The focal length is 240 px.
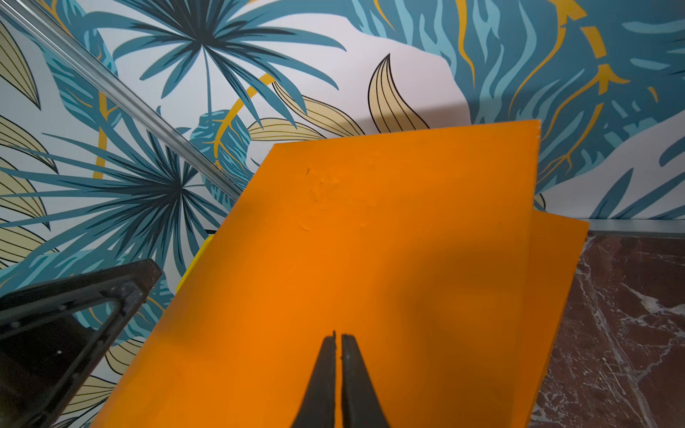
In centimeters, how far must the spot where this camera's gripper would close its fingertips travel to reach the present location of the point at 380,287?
4.8

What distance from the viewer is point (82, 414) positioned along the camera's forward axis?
506 millimetres

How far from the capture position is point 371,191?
17.8 cm

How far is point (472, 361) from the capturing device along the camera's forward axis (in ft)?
0.33

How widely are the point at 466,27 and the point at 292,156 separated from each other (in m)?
0.24

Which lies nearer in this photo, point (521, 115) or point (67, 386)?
point (67, 386)

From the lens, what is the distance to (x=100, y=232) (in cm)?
52.5

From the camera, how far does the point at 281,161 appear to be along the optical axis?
0.26 m

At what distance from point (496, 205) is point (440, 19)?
252 mm

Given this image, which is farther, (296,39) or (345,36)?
(296,39)

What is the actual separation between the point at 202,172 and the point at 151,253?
9.36 inches

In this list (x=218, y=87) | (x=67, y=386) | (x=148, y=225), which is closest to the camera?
(x=67, y=386)

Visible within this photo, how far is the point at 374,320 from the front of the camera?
12.7cm

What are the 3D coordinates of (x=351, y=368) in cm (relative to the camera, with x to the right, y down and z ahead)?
(0.5, 4.6, 7.5)

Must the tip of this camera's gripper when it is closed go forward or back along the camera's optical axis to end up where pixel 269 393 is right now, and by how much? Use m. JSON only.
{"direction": "forward", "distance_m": 0.036}

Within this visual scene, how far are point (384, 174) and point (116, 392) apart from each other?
0.834ft

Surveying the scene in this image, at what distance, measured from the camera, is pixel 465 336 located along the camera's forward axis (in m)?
0.10

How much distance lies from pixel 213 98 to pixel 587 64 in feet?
1.91

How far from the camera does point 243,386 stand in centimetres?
14.0

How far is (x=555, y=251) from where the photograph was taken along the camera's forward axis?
203 mm

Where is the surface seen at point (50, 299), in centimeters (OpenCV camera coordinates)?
(-15.2, 4.4, 12.8)

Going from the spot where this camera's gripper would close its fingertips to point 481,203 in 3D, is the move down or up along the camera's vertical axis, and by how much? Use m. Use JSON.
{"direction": "up", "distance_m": 0.054}

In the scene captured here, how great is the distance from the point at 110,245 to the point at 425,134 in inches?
27.13

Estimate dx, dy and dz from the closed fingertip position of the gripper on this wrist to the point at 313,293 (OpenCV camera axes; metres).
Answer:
(-0.016, -0.001, 0.060)

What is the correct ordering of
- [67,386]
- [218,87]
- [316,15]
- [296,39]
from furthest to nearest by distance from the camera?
[218,87], [296,39], [316,15], [67,386]

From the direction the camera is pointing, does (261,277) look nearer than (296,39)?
Yes

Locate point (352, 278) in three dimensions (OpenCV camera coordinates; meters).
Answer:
(0.010, 0.039, 0.147)
